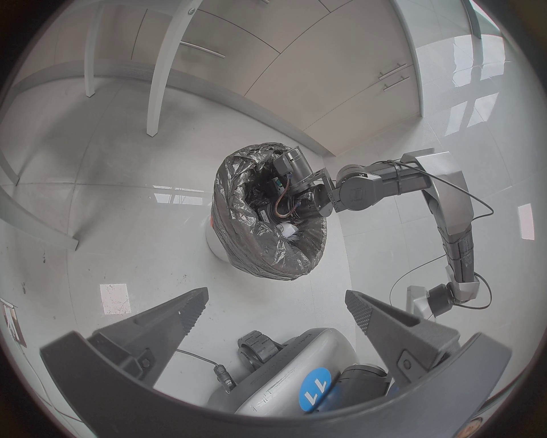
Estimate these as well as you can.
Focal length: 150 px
For the point at [310, 284] and the point at [165, 255], whose distance to the camera is larger?

The point at [310, 284]

How far away does the point at [397, 125] sit from the point where this was shot, in centimetres? Roughly is fine.

66 centimetres

Report the depth value at the point at [327, 319]. (Unit: centimetres) Roughly is fine.

64 centimetres

Give an estimate of the distance between the point at [397, 125] and the point at [276, 107]. (Unit: centimetres) Roughly is fine.

78 centimetres

Determine whether the point at [268, 281] is positioned at a distance of less than 30 centimetres from the camera. Return a boolean.

False

